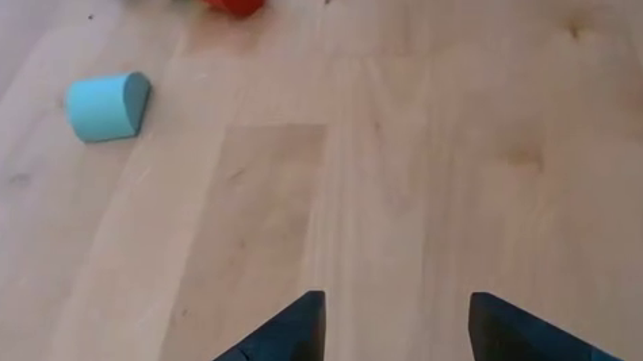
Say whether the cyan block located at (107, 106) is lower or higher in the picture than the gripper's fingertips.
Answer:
Higher.
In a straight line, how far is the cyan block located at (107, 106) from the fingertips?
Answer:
0.181m.
